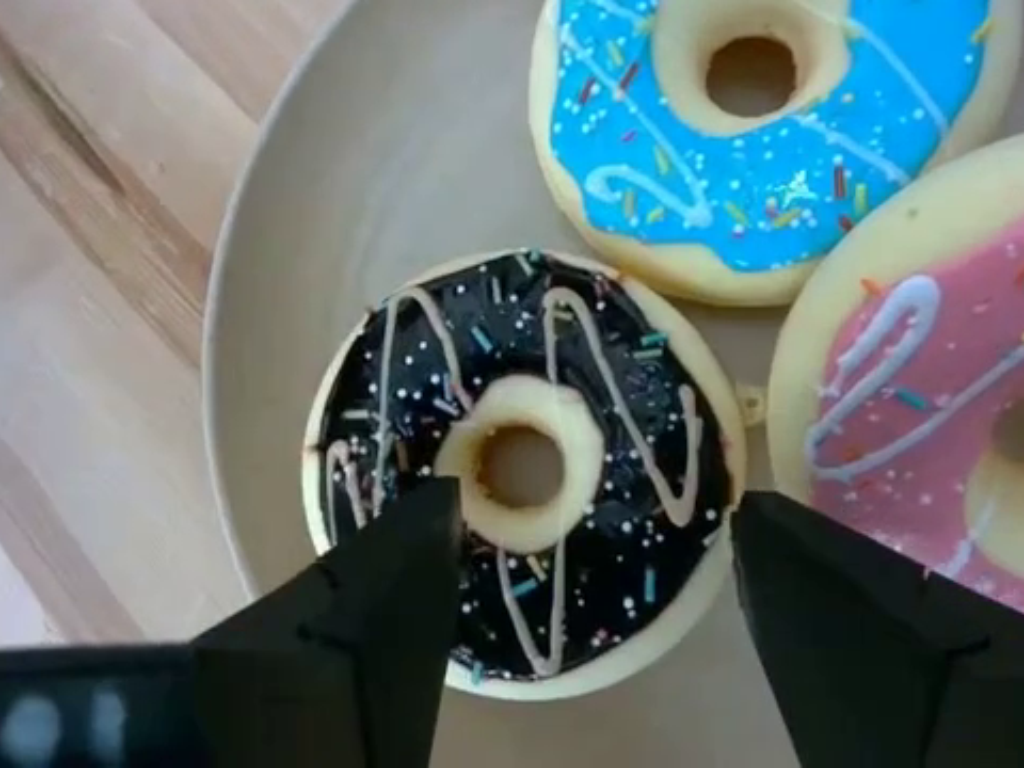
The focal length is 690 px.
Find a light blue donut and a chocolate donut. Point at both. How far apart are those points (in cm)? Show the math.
Light blue donut: at (741, 193), depth ≈ 11.3 cm
Chocolate donut: at (528, 340), depth ≈ 12.0 cm
Difference across the image ≈ 4.2 cm
Depth difference = 12.0 - 11.3 = 0.7 cm
Straight-line distance = √(difference across the image² + depth difference²) = √(4.2² + 0.7²) = 4.3 cm
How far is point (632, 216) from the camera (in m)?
0.12
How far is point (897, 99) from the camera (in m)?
0.11
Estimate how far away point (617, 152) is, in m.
0.12
